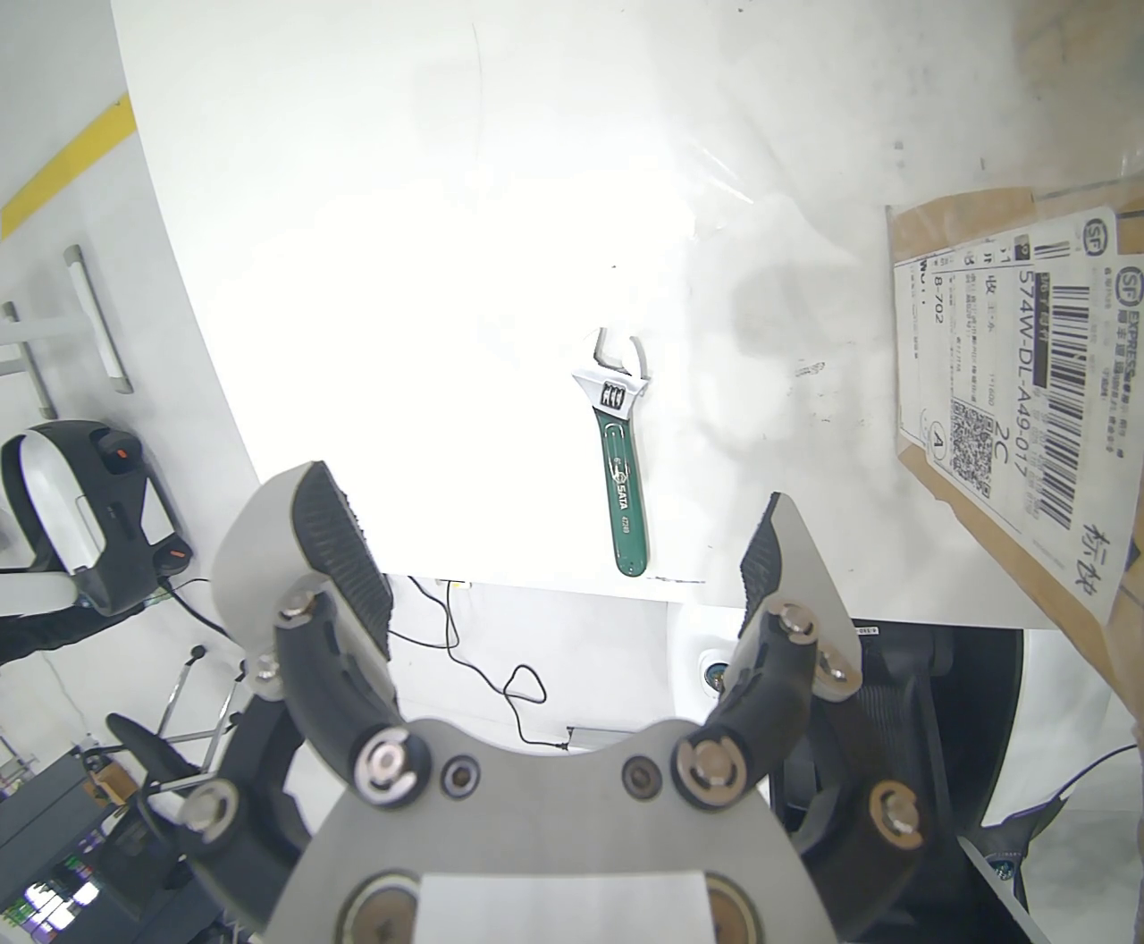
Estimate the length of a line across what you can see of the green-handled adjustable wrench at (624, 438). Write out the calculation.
Actual size ≈ 13.0 cm
Opposite edges: (600, 328), (646, 540)
Size in the image = √((646 − 600)² + (540 − 328)²) = 217 px
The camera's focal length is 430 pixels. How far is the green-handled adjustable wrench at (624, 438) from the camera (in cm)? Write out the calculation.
Depth = focal length × actual size ÷ size in the image = 430 × 13.0 ÷ 217 = 25.8 cm
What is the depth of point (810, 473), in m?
0.23
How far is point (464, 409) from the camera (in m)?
0.28
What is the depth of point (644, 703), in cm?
114.5
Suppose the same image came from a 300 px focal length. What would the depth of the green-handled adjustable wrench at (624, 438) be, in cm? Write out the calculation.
Depth = focal length × actual size ÷ size in the image = 300 × 13.0 ÷ 217 = 18.0 cm
